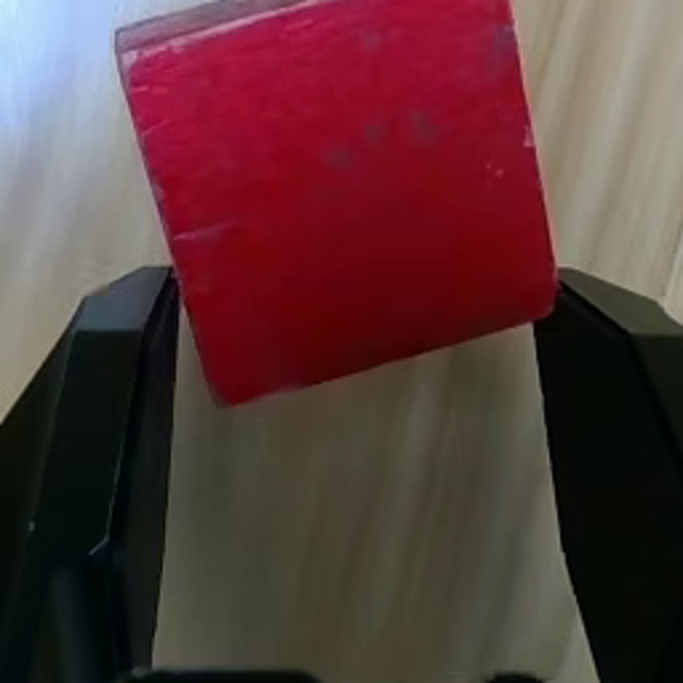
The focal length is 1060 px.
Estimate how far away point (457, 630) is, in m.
0.174
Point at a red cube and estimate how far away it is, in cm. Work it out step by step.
Pixel: (345, 172)
Edges: (161, 221), (532, 122)
Span in the image = sqrt((532 - 161)^2 + (221 - 122)^2) = 384 px
Real span ≈ 4.0 cm
Depth = focal length * real span / span in the image = 1060 * 4.0 / 384 = 11.0 cm
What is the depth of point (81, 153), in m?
0.158
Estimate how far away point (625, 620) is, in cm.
9.8
